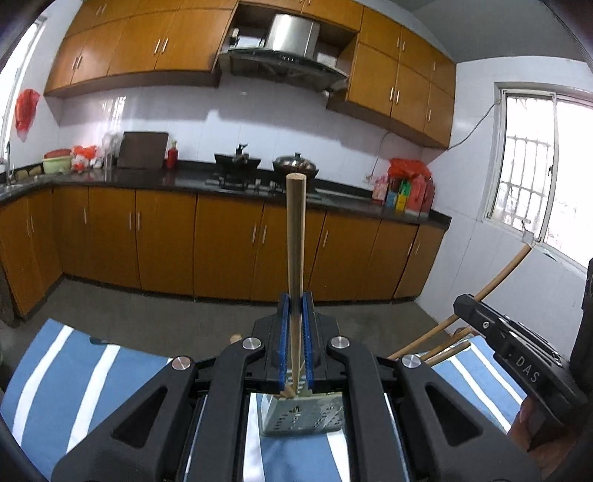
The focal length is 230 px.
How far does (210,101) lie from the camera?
145.1 centimetres

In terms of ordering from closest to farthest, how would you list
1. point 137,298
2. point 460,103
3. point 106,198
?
point 106,198 → point 137,298 → point 460,103

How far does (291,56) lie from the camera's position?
3.533 ft

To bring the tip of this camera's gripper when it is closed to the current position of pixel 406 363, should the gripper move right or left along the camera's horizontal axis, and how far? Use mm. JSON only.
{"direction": "right", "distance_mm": 36}

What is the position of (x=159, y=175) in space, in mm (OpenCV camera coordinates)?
(-901, -428, 1276)

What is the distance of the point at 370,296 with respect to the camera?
5.775 ft

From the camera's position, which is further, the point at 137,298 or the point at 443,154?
the point at 443,154

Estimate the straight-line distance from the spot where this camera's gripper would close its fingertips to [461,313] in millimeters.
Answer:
138

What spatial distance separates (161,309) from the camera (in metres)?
1.243

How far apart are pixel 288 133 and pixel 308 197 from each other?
64.7 cm

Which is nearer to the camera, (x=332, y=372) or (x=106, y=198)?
(x=332, y=372)

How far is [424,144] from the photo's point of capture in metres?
1.870

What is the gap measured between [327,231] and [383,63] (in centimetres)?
139.9

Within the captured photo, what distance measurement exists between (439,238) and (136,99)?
2851mm

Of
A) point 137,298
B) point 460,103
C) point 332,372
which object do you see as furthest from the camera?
point 460,103

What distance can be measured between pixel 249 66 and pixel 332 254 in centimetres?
143.8

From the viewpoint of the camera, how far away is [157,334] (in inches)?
41.28

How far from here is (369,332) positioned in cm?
148.7

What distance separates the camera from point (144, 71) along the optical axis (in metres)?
0.939

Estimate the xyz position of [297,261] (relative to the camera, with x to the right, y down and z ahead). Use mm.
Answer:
(1, 9, 100)

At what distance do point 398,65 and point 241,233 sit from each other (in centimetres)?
176.9

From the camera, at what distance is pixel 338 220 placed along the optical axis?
1.436m

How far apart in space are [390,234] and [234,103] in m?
1.553

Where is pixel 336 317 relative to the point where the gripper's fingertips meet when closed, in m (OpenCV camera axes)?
(0.302, 0.530, 1.470)

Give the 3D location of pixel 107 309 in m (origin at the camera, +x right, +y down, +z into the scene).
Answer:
(-1.208, 0.441, 1.046)

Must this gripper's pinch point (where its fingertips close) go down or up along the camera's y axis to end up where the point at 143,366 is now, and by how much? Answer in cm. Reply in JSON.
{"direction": "down", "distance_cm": 18.7}

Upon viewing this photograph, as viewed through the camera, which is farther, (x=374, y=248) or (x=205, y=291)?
(x=374, y=248)
